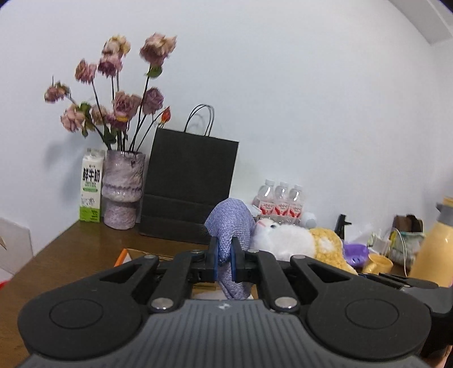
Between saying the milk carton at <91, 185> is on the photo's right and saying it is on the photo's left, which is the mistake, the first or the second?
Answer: the first
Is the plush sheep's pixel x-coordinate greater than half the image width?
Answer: yes
